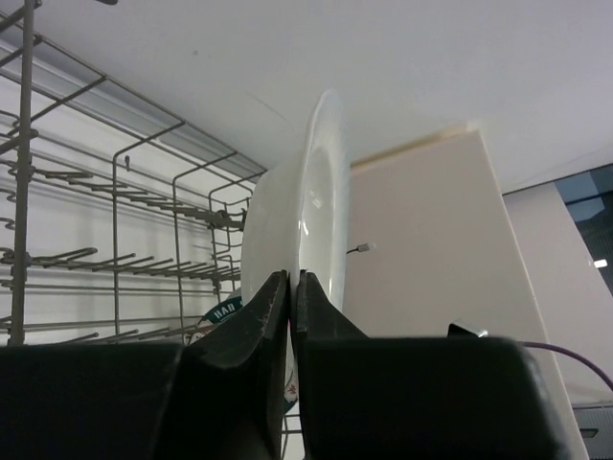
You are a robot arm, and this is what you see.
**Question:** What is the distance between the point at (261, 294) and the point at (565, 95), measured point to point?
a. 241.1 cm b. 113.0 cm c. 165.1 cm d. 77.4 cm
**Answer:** b.

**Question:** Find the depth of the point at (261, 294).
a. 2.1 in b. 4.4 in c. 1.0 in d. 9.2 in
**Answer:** b.

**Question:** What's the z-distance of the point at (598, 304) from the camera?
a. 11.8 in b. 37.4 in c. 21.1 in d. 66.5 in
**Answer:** d.

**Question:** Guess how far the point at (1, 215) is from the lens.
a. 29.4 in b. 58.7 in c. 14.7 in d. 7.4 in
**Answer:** c.

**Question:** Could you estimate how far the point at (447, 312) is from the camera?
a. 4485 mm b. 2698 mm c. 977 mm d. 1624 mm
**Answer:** c.

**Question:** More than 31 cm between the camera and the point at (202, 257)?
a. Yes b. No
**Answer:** a.

